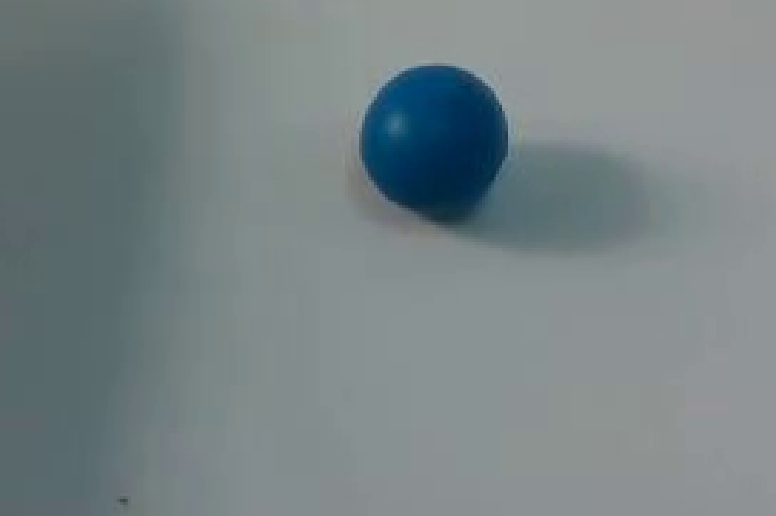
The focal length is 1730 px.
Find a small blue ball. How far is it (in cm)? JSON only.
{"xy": [437, 135], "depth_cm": 49.5}
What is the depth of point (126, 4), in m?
0.59
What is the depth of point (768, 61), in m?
0.56
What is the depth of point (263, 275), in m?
0.51
